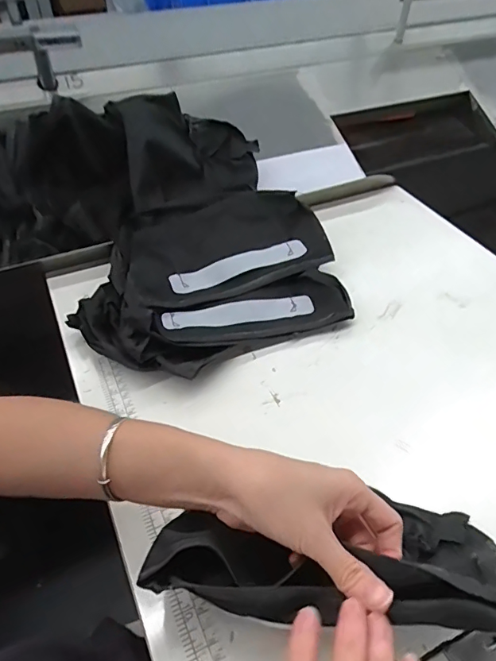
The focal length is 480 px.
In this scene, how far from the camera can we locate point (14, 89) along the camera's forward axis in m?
0.916

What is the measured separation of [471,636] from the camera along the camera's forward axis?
312 millimetres

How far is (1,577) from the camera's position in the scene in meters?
1.019

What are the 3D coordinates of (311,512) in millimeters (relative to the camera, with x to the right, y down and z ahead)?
(37, 105, 275)

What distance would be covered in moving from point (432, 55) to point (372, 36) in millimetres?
156

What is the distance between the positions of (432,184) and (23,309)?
1631mm

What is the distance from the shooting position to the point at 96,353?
0.481m

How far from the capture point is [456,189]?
178.4 cm

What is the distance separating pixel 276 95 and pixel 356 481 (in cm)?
69.2

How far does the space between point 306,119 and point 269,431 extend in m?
0.634

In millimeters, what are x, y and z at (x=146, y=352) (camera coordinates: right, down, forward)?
(-96, 21, 450)

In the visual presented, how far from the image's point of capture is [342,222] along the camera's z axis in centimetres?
67.1

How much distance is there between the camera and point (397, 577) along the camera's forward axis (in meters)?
0.268

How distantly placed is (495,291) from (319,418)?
280 mm

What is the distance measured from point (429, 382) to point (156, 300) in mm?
302

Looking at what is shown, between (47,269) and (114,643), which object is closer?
(114,643)

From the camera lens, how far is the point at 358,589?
25.7 cm

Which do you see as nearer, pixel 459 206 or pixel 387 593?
pixel 387 593

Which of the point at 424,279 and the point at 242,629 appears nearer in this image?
the point at 242,629

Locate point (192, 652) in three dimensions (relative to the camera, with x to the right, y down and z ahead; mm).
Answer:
(-36, 207, 306)

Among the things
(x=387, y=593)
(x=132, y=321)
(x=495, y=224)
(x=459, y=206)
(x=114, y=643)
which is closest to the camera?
(x=387, y=593)

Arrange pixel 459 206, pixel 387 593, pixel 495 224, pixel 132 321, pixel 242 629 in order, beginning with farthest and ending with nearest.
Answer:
1. pixel 459 206
2. pixel 495 224
3. pixel 132 321
4. pixel 242 629
5. pixel 387 593

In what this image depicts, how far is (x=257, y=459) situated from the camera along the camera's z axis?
28.4 centimetres
